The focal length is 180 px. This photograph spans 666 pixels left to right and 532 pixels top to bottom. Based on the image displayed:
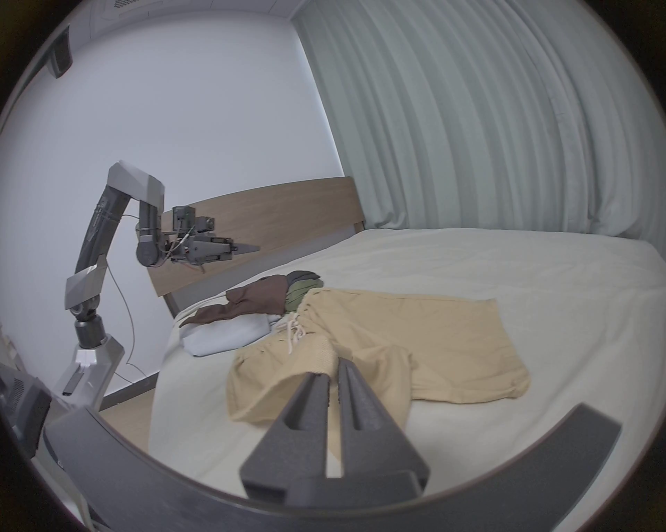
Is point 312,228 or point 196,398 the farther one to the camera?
point 312,228

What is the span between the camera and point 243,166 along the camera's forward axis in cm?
96.4

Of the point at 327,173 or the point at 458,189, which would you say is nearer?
the point at 458,189

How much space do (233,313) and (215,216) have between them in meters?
0.641

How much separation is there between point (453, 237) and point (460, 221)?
0.262 metres

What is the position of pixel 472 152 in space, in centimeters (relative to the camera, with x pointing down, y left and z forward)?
(-60.7, -74.8, 69.9)

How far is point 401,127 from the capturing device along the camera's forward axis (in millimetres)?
944

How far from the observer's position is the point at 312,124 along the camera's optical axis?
1.202 metres

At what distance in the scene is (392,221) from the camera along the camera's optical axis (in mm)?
1300

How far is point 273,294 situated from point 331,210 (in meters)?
0.914

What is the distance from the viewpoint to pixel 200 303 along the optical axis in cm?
71.8

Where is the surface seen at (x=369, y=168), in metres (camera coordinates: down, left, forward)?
(-0.735, -0.278, 1.225)

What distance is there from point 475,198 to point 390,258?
0.665m

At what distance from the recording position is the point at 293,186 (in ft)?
3.650

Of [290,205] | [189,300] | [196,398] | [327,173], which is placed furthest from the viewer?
[327,173]

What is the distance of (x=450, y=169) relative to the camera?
2.802ft

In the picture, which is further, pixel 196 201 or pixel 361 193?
pixel 361 193

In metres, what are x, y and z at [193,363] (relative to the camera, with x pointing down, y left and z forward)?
(0.243, 0.347, 0.345)

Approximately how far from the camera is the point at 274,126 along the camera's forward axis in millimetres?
1036

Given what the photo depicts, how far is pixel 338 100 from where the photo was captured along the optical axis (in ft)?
3.598

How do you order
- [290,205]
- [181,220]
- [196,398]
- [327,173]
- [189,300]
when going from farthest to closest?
[327,173] → [290,205] → [189,300] → [181,220] → [196,398]

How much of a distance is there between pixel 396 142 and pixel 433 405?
1325 millimetres

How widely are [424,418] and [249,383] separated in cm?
28.3
